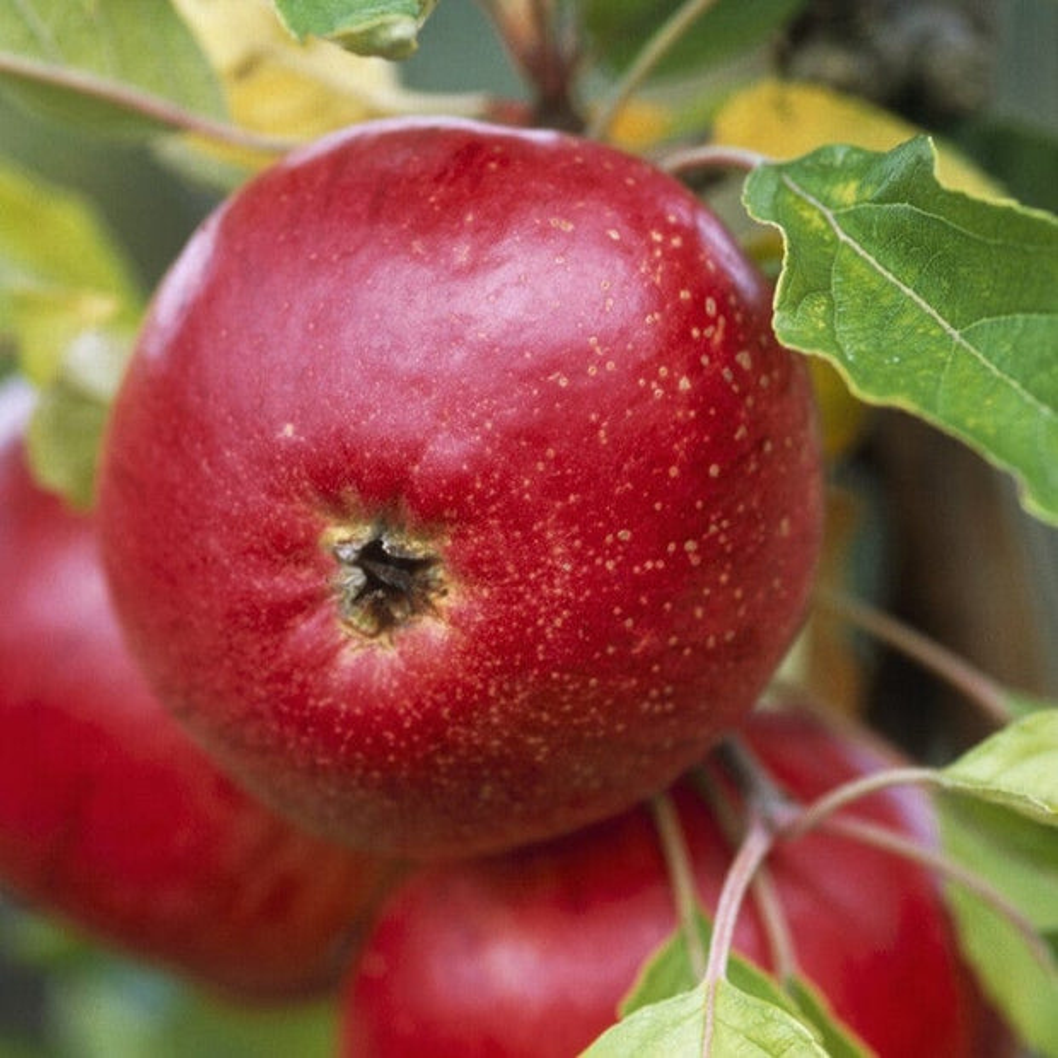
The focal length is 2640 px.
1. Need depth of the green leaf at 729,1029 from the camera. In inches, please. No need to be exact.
10
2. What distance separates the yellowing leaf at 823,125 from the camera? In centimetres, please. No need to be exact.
33
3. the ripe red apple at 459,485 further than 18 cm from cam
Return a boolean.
True
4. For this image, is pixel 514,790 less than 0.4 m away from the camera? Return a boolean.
True
